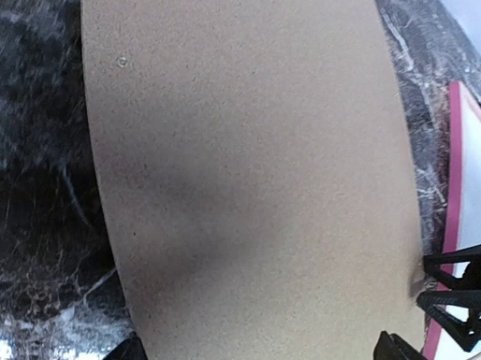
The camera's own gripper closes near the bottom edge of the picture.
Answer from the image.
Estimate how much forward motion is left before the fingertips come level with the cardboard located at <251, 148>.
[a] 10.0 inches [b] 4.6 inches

b

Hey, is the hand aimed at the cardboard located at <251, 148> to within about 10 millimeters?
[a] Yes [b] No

b

